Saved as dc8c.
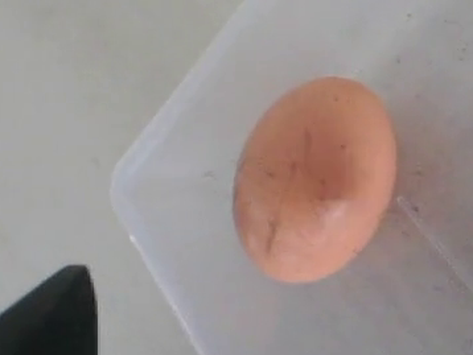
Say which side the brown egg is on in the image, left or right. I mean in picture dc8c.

right

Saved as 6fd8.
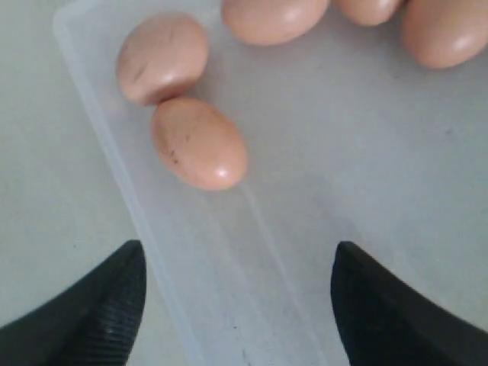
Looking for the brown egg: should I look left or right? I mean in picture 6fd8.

left

